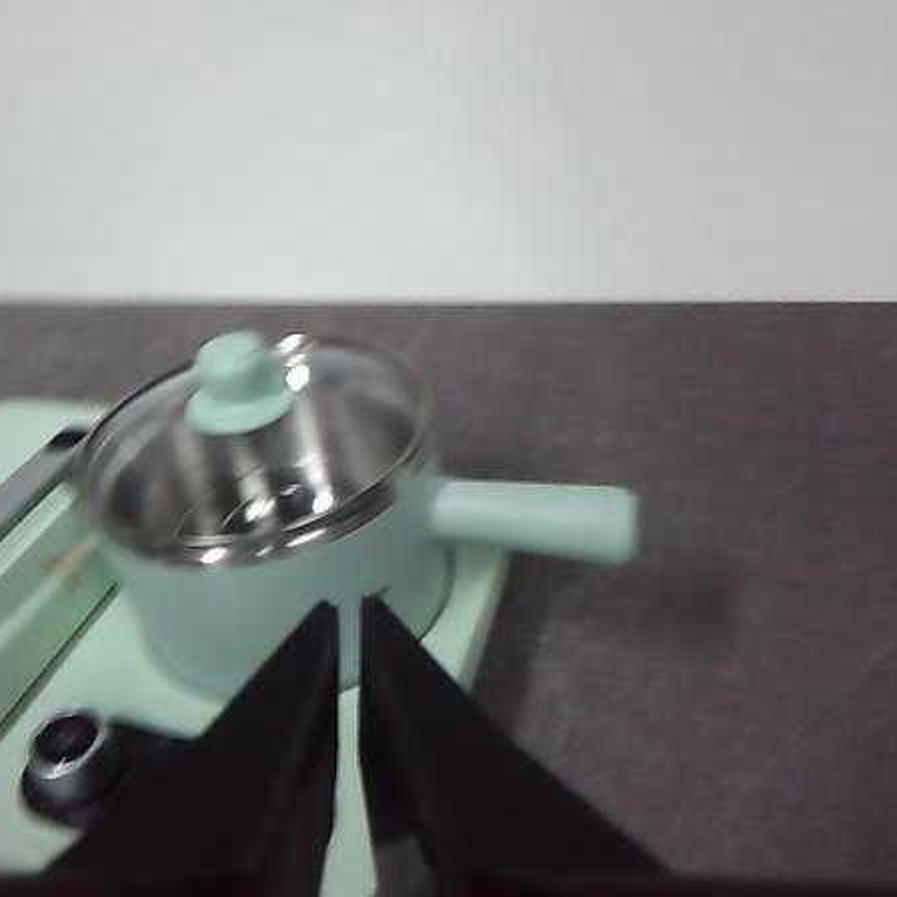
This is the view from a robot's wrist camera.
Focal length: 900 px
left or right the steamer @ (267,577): Left.
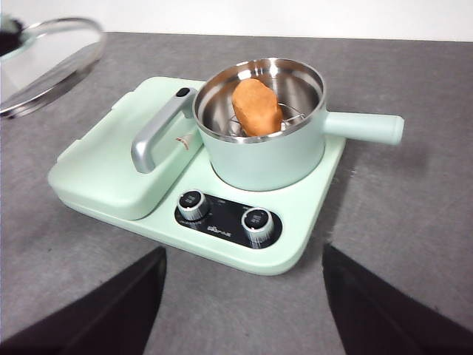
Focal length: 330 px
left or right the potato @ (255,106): Right.
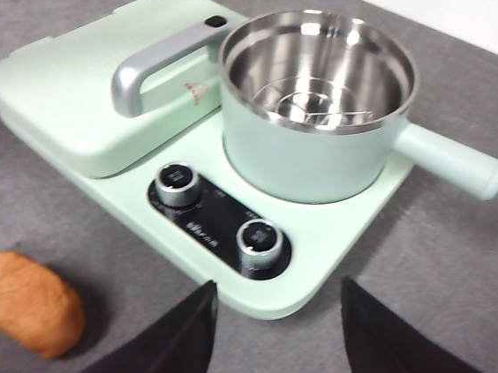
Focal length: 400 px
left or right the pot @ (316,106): Right.
